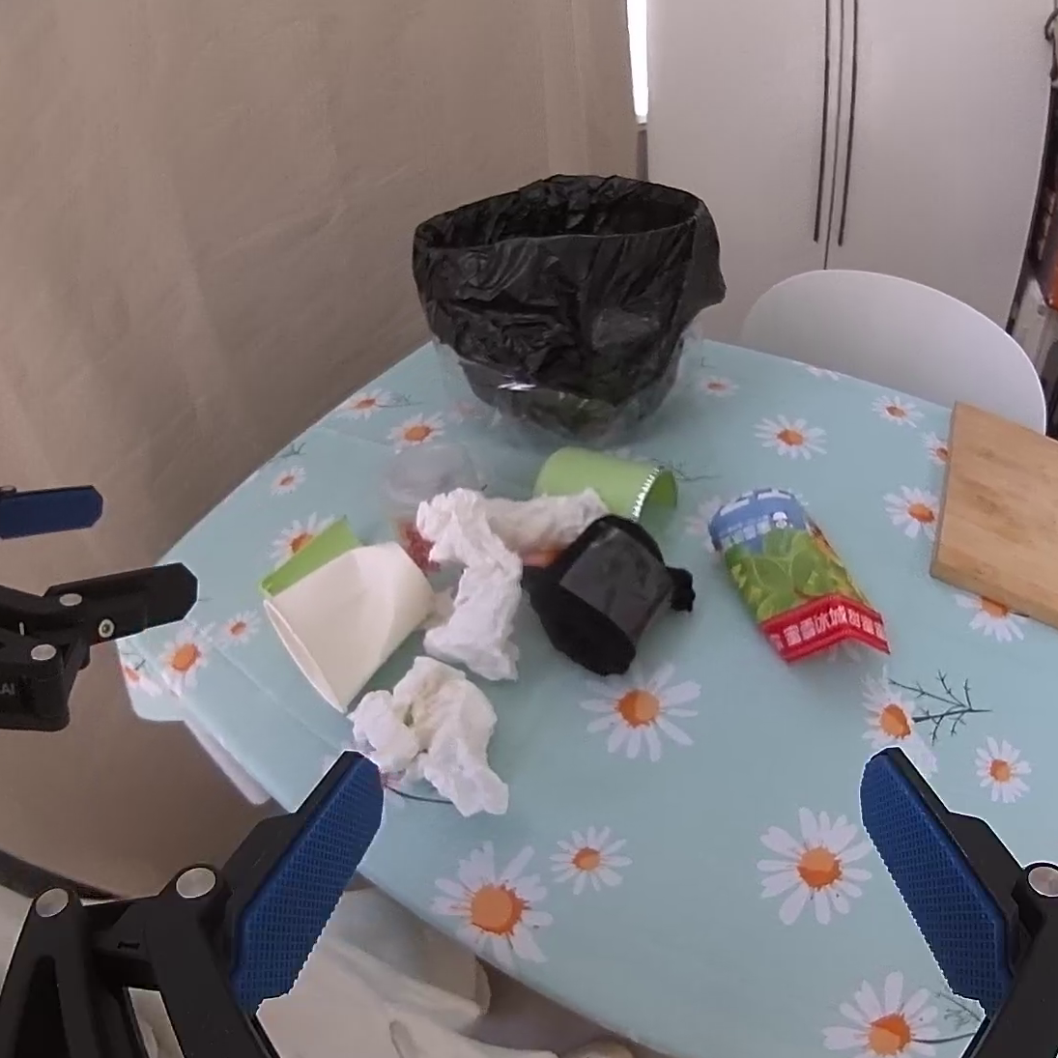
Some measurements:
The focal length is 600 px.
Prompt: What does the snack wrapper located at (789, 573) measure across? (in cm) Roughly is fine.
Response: 6 cm

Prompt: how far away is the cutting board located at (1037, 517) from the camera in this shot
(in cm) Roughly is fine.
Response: 39 cm

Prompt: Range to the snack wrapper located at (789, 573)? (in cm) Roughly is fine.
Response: 34 cm

